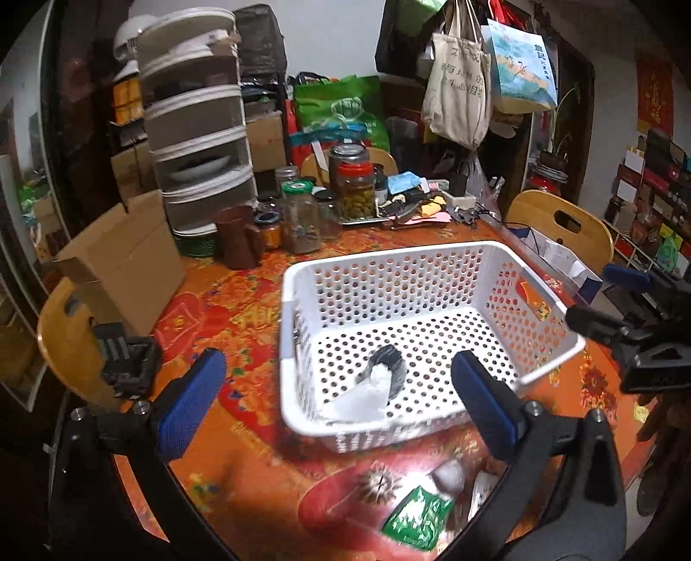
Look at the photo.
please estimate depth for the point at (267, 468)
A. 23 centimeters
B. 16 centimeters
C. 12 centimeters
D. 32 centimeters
A
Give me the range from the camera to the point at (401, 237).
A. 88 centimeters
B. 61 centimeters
B
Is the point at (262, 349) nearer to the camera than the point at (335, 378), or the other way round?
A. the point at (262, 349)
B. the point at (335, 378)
B
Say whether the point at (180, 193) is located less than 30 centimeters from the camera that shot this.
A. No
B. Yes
A
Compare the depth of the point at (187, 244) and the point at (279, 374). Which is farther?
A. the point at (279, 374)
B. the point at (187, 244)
B
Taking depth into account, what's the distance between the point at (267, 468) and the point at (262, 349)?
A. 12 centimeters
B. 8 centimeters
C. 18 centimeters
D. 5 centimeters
C
